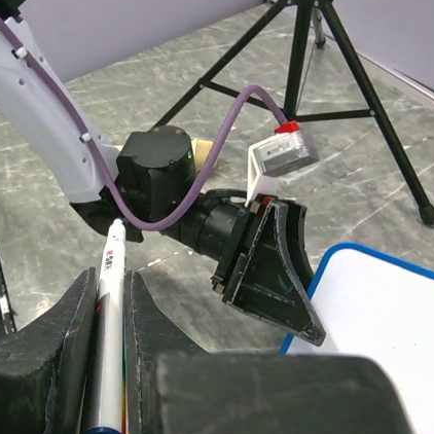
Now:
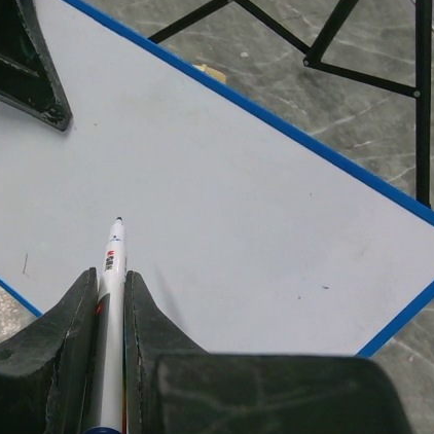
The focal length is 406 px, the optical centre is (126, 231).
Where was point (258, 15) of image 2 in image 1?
[230, 93]
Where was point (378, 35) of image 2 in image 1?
[346, 89]
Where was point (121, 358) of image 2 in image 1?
moved
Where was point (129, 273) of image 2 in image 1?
on the gripper
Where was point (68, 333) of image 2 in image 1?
on the gripper
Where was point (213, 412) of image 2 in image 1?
on the gripper
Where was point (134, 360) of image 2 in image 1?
on the gripper
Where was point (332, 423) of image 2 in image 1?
on the gripper
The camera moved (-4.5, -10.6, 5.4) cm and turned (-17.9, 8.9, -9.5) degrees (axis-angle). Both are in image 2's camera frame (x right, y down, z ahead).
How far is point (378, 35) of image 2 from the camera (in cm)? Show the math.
Match in image 1: (346, 89)
Lens distortion: too large to triangulate
Depth by eye ≈ 58.8 cm
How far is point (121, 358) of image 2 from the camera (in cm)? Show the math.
Match in image 1: it moved, so can't triangulate
Depth by eye ≈ 10.6 cm
